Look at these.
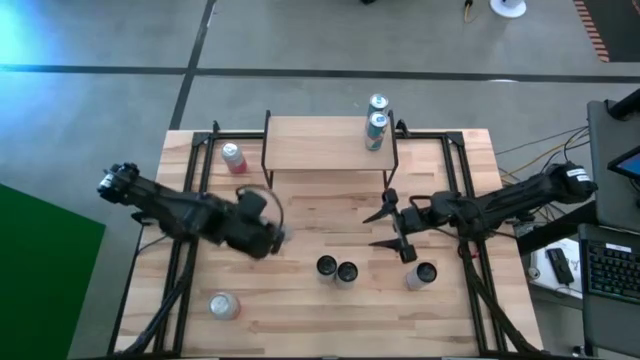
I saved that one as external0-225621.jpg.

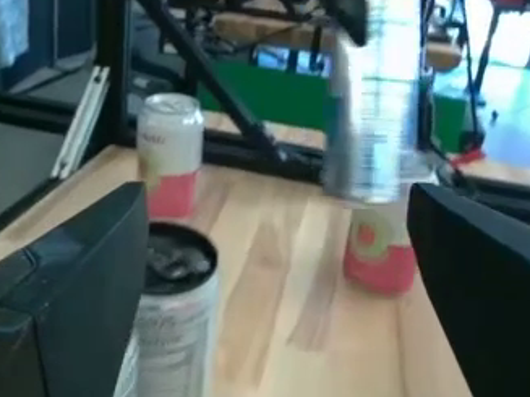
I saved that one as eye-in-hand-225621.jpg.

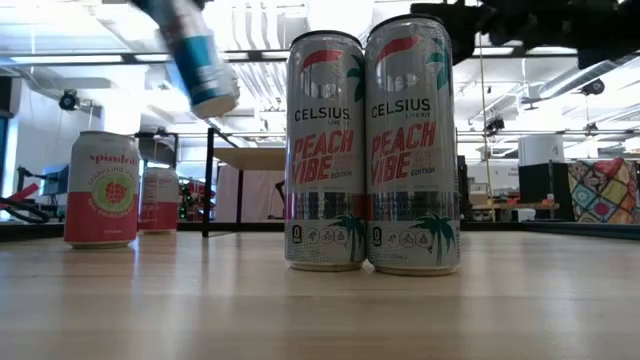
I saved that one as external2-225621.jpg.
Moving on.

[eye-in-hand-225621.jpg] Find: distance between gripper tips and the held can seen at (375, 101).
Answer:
0.208 m
